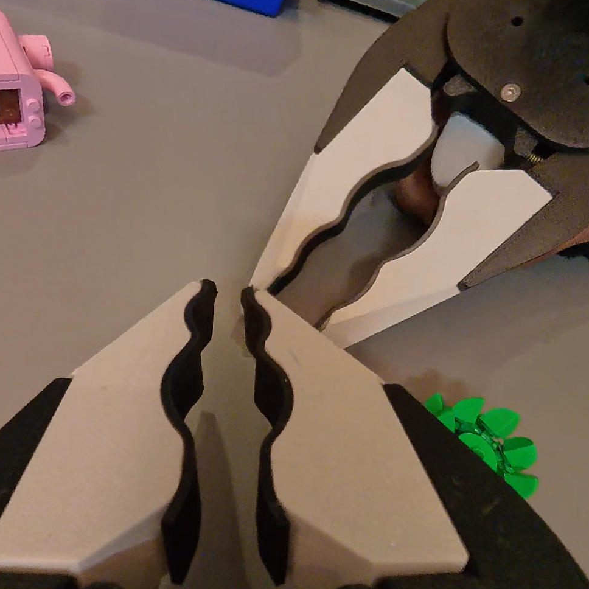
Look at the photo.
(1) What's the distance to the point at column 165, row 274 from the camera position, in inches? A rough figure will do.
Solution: 8 inches
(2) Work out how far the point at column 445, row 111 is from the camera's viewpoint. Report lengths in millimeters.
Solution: 193 millimeters
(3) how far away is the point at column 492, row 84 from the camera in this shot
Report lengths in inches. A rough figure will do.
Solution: 7 inches
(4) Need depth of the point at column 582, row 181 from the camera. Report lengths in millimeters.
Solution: 172 millimeters
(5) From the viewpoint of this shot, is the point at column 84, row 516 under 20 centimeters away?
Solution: Yes
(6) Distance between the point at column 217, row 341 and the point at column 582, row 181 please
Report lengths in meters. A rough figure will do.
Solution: 0.13 meters
